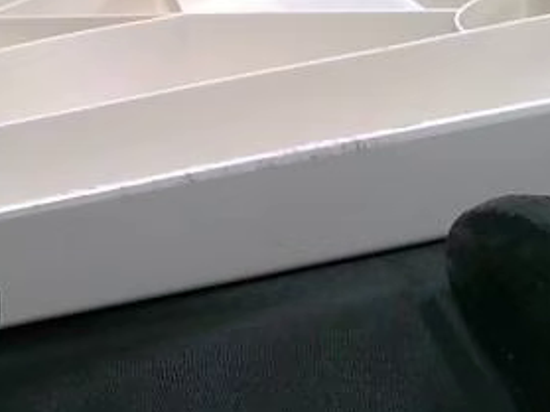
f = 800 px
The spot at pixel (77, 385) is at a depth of 15.0 cm.
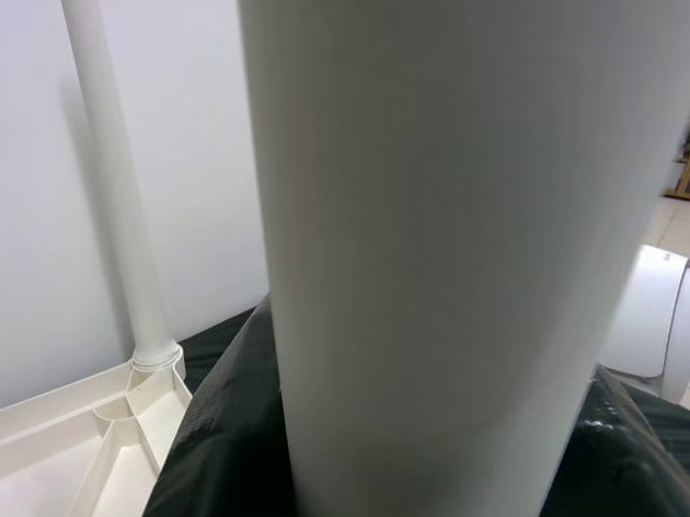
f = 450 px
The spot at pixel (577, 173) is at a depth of 4.5 cm.
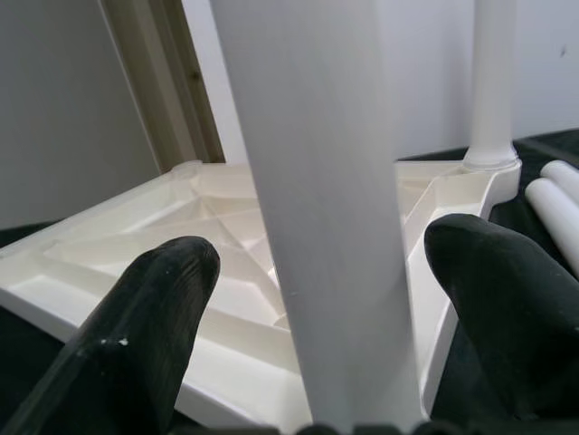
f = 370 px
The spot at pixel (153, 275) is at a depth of 7.0 cm.
